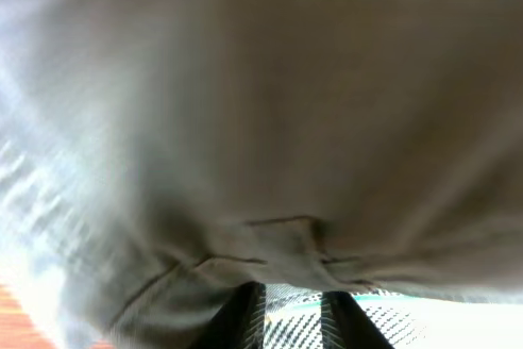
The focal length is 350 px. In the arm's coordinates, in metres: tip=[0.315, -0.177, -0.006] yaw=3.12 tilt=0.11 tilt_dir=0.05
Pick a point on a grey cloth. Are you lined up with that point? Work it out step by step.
Grey cloth: pixel (355, 135)
Going straight down, the gripper lands at: (291, 293)
Error right in the picture ≈ 0.013 m
Error up in the picture ≈ 0.048 m
Picture right, in the arm's axes = (cos(yaw), sin(yaw)) = (cos(3.12), sin(3.12)) = (-1.000, 0.022)
Picture up, in the arm's axes = (-sin(yaw), cos(yaw)) = (-0.022, -1.000)
Move = error right * picture right + error up * picture up = 0.013 * (-1.000, 0.022) + 0.048 * (-0.022, -1.000) = (-0.014, -0.048) m
New position = tip + move = (0.315, -0.177) + (-0.014, -0.048) = (0.301, -0.225) m
Length of the move = sqrt((-0.014)^2 + (-0.048)^2) = 0.050 m
Lined up (within 0.02 m)? 0.050 >= 0.02, so no
